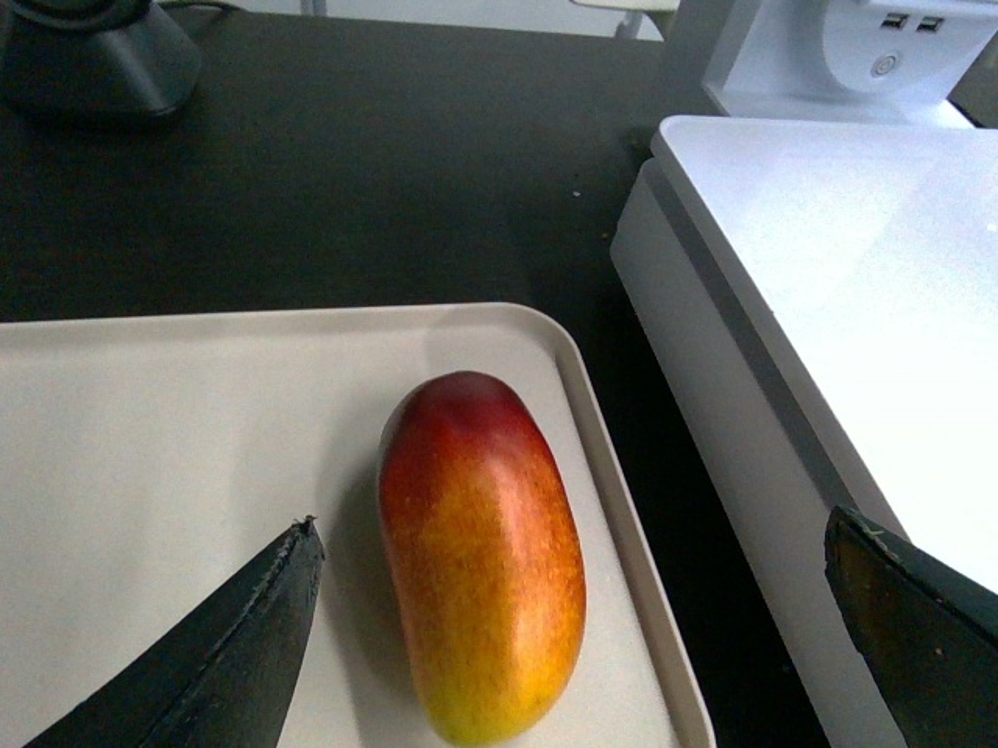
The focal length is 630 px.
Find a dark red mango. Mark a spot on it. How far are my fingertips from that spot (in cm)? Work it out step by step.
Where the fingertips would meet: at (570, 529), depth: about 10.0 cm
Dark red mango: at (481, 555), depth: about 17.0 cm
Ahead = object depth - fingertip depth = 17.0 - 10.0 = 7.0 cm
Right of the fingertips: about -1.8 cm
Down from the fingertips: about 2.3 cm
Straight-line distance = sqrt(ahead^2 + right^2 + down^2) = sqrt(7.0^2 + (-1.8)^2 + 2.3^2) = 7.6 cm
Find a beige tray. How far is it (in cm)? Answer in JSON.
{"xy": [142, 438], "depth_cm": 23.7}
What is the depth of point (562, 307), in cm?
31.8
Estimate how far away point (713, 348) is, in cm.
23.4
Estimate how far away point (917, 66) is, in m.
0.383
